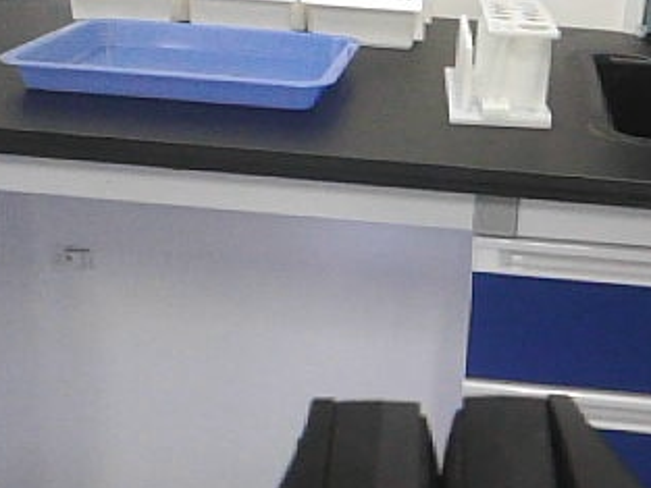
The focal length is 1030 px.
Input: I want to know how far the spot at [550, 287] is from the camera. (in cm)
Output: 91.2 centimeters
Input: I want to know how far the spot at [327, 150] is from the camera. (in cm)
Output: 89.7 centimeters
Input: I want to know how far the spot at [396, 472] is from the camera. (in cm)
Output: 9.9 centimeters
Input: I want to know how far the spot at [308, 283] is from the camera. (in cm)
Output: 134.6 centimeters
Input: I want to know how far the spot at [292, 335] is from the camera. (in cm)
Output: 137.7 centimeters
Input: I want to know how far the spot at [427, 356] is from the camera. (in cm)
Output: 135.3 centimeters
